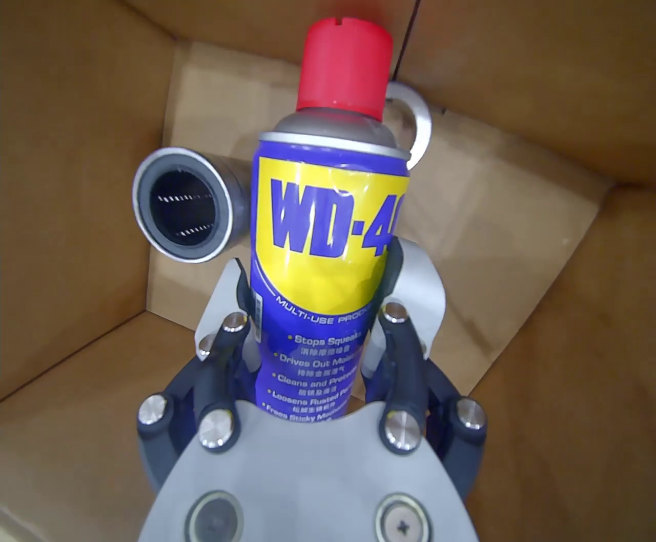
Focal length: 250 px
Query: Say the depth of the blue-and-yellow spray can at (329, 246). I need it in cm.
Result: Roughly 8.7 cm from the viewpoint.
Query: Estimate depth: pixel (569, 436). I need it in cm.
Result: Roughly 10.8 cm from the viewpoint.
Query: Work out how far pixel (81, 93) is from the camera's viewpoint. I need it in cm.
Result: Pixel (81, 93) sits about 11.5 cm away.
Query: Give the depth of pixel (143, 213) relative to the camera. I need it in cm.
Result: Roughly 11.6 cm.
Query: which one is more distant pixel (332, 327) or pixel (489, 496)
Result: I think pixel (489, 496).
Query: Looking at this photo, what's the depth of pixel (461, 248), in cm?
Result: 15.2 cm, roughly.
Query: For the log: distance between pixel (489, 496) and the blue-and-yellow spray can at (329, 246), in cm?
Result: Approximately 18.8 cm.
